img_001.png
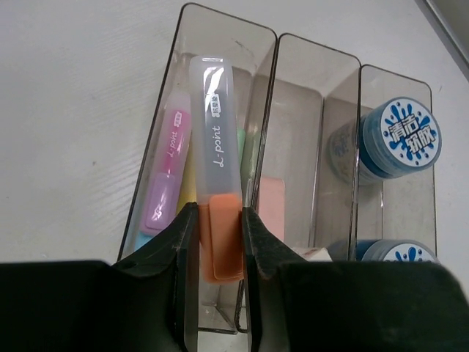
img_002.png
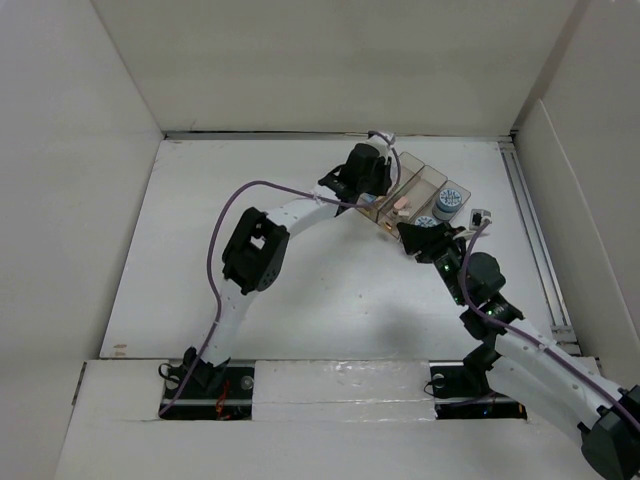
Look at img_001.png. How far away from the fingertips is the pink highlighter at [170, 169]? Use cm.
About 8.2 centimetres
